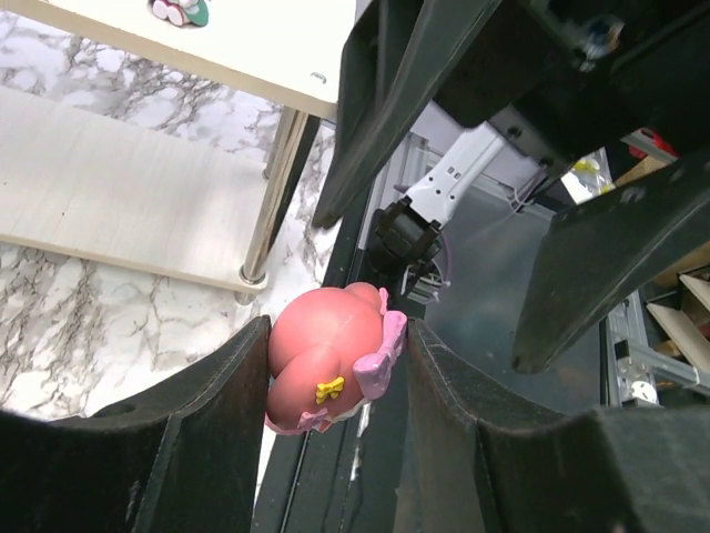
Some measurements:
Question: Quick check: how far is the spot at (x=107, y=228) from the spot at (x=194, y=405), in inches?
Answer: about 19 inches

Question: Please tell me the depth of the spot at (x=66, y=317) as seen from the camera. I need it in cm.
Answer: about 48 centimeters

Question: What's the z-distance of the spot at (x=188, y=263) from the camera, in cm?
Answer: about 50 centimeters

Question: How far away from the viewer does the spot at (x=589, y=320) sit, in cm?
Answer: about 14 centimeters

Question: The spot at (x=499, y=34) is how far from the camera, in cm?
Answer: about 14 centimeters

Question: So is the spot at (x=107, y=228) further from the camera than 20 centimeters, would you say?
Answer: yes

